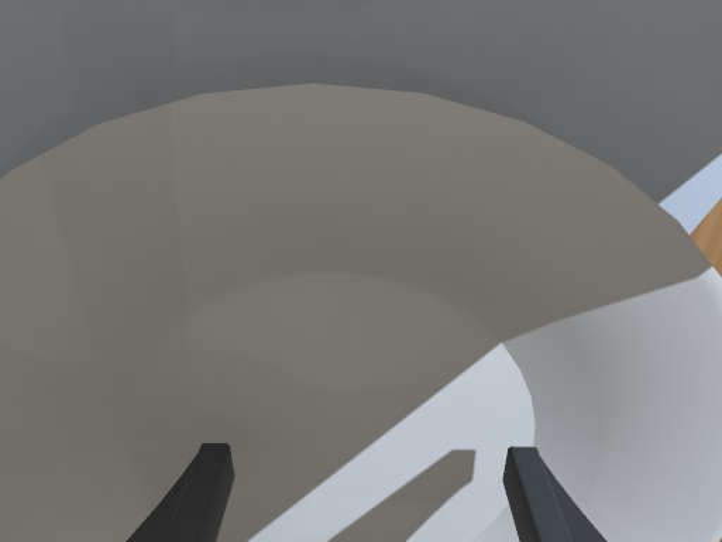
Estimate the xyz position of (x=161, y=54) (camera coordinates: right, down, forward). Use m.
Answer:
(-0.035, -0.038, 0.089)

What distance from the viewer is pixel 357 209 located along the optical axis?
0.089 m

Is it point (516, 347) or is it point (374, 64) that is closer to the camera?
point (374, 64)

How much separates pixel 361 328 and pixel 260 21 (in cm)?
6.2

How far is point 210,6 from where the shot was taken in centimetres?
8.6

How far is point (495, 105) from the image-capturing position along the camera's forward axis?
0.094 meters

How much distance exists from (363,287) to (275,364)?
0.027 m

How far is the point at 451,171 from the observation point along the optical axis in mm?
80

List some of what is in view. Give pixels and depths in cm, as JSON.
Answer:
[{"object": "plate", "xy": [349, 325], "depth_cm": 10.9}]

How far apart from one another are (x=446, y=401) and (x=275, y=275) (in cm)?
5.0

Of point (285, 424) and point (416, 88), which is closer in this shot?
point (416, 88)

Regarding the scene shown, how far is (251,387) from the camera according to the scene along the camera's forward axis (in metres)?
0.116

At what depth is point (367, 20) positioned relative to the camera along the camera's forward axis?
3.43 inches

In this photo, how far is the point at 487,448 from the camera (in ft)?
0.413

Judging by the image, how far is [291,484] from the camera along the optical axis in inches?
5.11

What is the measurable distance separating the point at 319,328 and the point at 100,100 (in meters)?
0.060

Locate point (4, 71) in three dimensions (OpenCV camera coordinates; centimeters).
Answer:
(-6.2, -3.5, 8.9)
